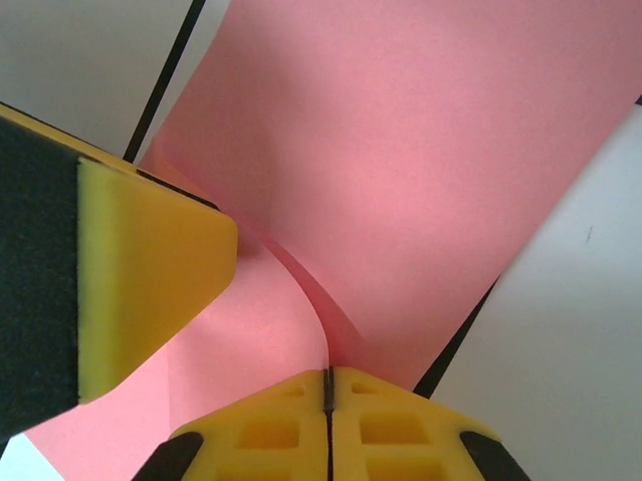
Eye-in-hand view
- What distance is the paper located at (432, 151) from the camera at?
A) 45 mm
B) 64 mm
C) 129 mm
D) 91 mm
- D) 91 mm
- Straight-line distance, the spot at pixel (351, 312) to the paper located at (432, 151)?
A) 20 mm
B) 91 mm
C) 42 mm
D) 9 mm
- C) 42 mm
- How far is the spot at pixel (336, 266) from me, looking through this camera?
A) 96 mm
B) 173 mm
- A) 96 mm
- Camera distance of the spot at pixel (116, 400)?
A) 77 mm
B) 53 mm
C) 112 mm
- C) 112 mm
- What's the range from the camera to the spot at pixel (351, 312)?
A) 26 mm
B) 14 mm
C) 50 mm
D) 95 mm
- D) 95 mm
- What's the range from the camera to the spot at pixel (321, 168)?
A) 98 mm
B) 252 mm
C) 157 mm
D) 403 mm
- A) 98 mm
